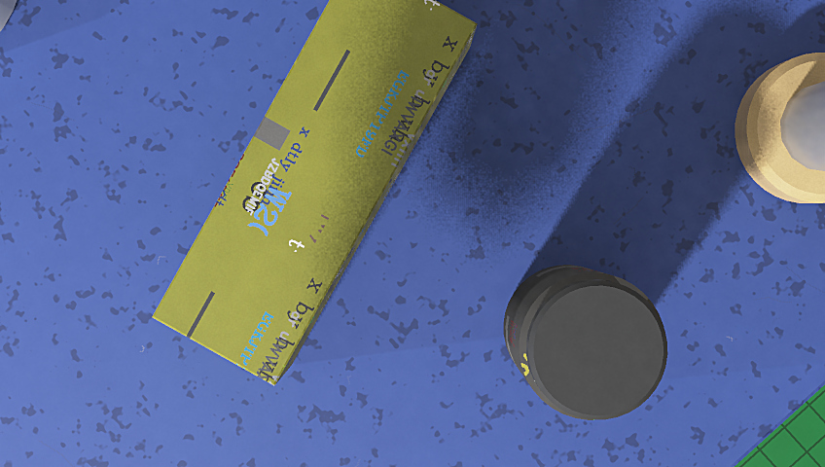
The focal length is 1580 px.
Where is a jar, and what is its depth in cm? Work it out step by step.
Position in the image: (586, 341)
Endpoints: (561, 412), (607, 274)
Span in pixels = √((607 - 561)² + (412 - 274)²) = 145 px
Real span ≈ 6.0 cm
Depth = focal length · real span / span in pixels = 1580 · 6.0 / 145 = 65.4 cm
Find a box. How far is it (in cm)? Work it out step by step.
Position in the image: (314, 179)
Endpoints: (254, 136), (379, 206)
Span in pixels = √((379 - 254)² + (206 - 136)²) = 143 px
Real span ≈ 6.1 cm
Depth = focal length · real span / span in pixels = 1580 · 6.1 / 143 = 67.4 cm
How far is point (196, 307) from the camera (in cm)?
66.7
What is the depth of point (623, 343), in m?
0.626
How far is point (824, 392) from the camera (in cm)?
156.2
